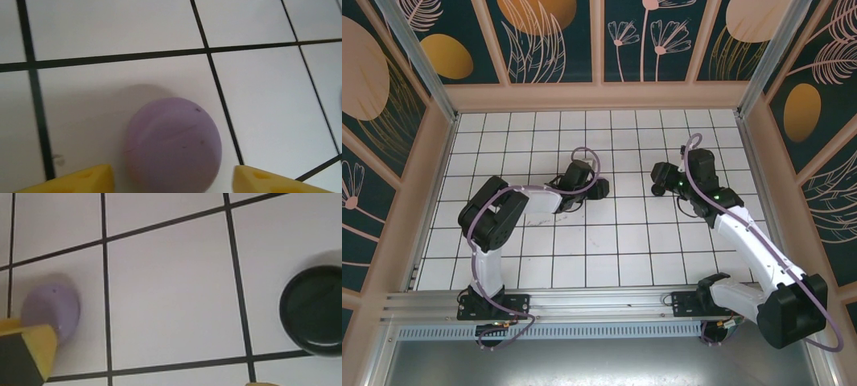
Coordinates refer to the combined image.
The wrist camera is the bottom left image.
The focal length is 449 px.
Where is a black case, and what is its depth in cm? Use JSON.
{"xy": [328, 309], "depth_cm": 23.6}
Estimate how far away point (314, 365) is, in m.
0.25
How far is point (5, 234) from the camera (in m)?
0.41
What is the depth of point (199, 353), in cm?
28.4
